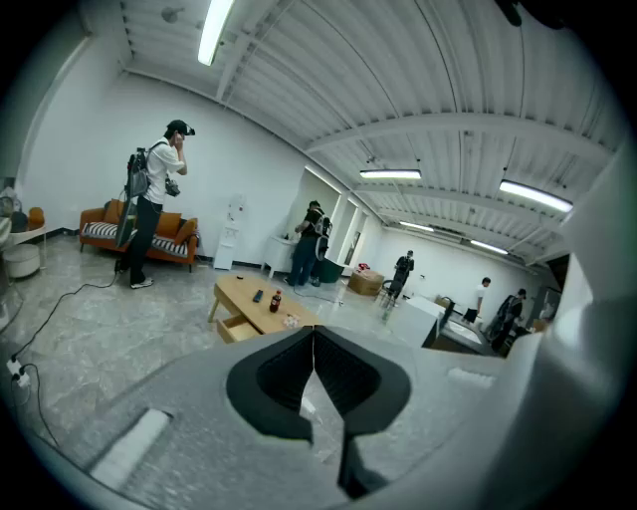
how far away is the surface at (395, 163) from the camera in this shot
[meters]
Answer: 2.439 meters
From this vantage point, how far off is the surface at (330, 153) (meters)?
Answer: 2.960 meters
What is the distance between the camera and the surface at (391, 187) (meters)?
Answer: 3.326 meters
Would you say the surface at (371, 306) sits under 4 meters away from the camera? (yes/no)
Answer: yes
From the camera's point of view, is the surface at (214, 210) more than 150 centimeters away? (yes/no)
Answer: yes
